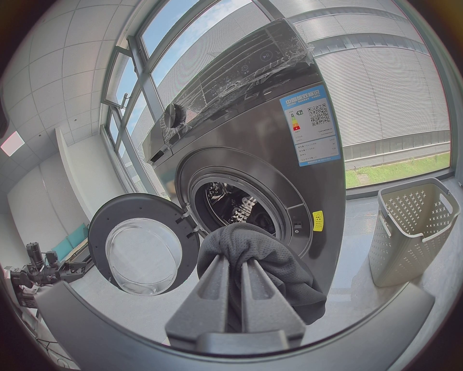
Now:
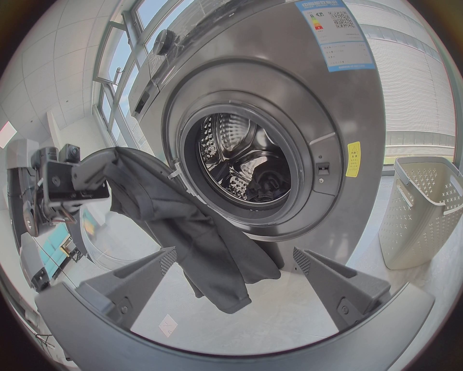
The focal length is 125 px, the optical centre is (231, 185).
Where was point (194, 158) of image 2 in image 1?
[202, 201]
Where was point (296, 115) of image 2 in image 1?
[276, 191]
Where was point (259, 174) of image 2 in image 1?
[256, 214]
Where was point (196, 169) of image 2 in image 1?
[203, 208]
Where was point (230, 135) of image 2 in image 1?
hidden
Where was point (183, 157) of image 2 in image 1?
[194, 203]
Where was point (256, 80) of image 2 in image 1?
[247, 165]
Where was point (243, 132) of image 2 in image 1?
hidden
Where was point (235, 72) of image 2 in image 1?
[231, 157]
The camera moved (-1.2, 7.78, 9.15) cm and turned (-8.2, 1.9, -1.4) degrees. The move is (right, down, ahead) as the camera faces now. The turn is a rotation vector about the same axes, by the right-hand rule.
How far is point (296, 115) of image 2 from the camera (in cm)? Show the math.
Same point in image 1: (276, 191)
Lens distortion: too large to triangulate
Depth by eye: about 15.2 cm
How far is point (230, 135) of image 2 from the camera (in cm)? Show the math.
Same point in image 1: hidden, so can't triangulate
Depth by eye: about 56.6 cm
